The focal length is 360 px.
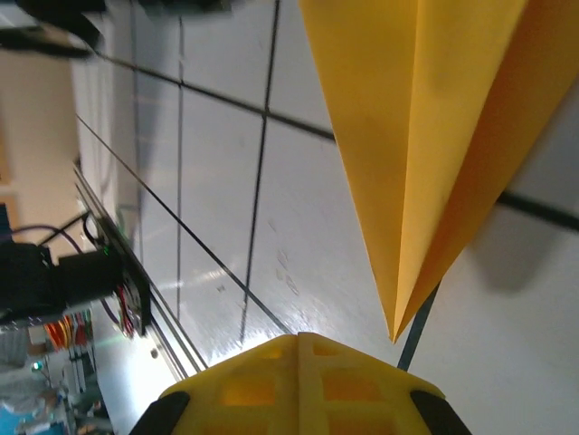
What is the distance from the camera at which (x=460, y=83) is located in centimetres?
8.9

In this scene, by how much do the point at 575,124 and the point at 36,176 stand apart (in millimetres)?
751

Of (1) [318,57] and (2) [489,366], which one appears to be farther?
(1) [318,57]

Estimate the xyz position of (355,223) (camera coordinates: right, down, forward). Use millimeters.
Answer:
(25, 1, 133)

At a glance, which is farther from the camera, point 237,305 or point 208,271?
point 208,271

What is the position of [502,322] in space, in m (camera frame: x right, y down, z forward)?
(0.058, 0.027, 0.097)

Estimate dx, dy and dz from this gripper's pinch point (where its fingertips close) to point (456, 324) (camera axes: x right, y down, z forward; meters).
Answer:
(0.049, -0.003, 0.014)

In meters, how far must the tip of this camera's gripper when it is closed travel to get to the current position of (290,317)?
0.085

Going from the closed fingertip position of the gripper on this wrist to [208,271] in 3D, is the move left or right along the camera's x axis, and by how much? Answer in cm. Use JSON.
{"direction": "left", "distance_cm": 5.8}

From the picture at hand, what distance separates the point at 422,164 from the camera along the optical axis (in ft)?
0.325

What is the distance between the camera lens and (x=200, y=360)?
28.8 centimetres

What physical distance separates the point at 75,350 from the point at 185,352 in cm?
104.9

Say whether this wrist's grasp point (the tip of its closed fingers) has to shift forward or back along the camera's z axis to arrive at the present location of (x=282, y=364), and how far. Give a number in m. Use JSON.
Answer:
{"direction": "back", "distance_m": 0.020}

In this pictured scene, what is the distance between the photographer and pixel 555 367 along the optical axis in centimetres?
8.8

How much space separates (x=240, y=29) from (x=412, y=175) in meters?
0.121

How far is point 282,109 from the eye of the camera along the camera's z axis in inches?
6.15

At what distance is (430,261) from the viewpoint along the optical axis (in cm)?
9.9

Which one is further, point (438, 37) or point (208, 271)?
point (208, 271)

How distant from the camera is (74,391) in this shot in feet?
3.986

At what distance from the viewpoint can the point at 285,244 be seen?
170 millimetres

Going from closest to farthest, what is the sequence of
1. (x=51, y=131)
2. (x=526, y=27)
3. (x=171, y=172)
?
1. (x=526, y=27)
2. (x=171, y=172)
3. (x=51, y=131)

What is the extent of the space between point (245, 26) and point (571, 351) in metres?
0.172

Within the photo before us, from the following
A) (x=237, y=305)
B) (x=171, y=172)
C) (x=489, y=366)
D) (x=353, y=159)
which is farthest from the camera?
(x=171, y=172)

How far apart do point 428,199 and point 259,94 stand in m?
0.103

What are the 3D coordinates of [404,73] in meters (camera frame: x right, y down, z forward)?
(0.035, -0.045, 0.107)

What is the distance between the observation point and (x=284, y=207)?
166 mm

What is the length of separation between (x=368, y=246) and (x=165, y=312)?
0.278 meters
